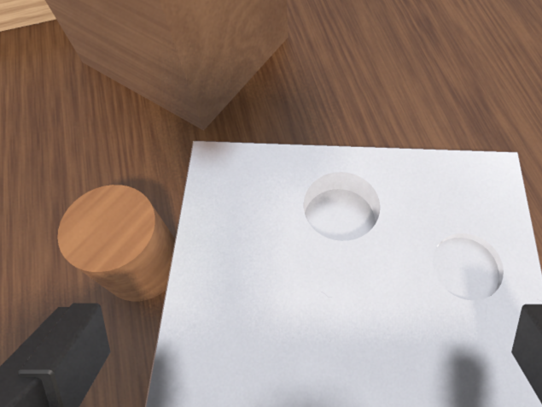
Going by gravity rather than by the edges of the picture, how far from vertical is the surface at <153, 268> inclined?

around 0°

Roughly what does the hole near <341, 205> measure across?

around 2.7 cm

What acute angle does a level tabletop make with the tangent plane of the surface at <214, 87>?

around 90°

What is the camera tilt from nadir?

around 27°

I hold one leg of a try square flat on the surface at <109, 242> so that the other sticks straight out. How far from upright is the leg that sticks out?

around 0°

